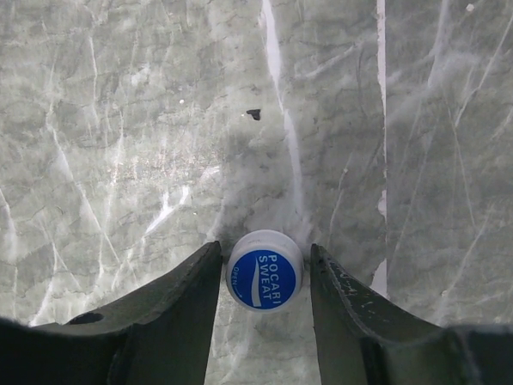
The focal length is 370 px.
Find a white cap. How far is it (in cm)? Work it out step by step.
Position in the image: (265, 266)
Endpoints: (260, 311), (269, 230)
Size in the image = √((269 - 260)² + (311 - 230)²) = 81 px
Physical size ≈ 3.1 cm
Distance from the camera = focal length × physical size / size in the image = 370 × 3.1 / 81 = 14.2 cm
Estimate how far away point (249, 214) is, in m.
0.150
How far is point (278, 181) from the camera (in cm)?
14.7
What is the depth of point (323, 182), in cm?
14.6
